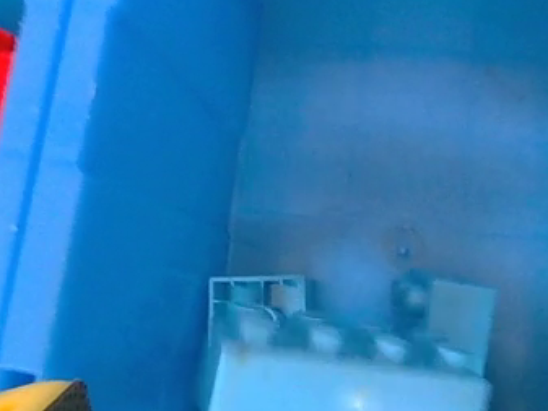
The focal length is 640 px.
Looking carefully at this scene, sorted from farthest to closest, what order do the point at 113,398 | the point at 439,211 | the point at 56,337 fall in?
the point at 439,211 → the point at 113,398 → the point at 56,337

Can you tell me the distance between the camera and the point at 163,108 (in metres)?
0.169

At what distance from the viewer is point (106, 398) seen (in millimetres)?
155

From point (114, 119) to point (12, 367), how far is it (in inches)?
2.18

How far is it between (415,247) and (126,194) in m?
0.112

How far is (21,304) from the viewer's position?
13.1cm

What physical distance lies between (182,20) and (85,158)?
59mm

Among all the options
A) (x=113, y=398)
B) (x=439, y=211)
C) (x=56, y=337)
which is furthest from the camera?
(x=439, y=211)

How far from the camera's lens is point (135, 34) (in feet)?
0.491

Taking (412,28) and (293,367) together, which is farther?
(412,28)

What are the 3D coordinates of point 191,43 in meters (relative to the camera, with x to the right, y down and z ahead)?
(-0.024, -0.047, 0.183)

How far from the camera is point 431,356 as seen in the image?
151 mm

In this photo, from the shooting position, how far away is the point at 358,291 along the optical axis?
0.225 metres

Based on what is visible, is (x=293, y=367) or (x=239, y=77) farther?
(x=239, y=77)

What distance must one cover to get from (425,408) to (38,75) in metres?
0.113

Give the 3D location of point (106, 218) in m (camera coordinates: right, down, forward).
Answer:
(-0.037, 0.003, 0.145)

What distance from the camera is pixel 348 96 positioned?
0.780ft

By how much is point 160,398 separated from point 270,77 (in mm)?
123

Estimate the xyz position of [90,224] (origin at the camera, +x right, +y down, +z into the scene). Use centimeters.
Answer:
(-3.9, 0.4, 13.9)

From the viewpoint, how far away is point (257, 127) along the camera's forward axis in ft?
0.795

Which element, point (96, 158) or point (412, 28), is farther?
point (412, 28)

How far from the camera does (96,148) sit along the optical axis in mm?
139
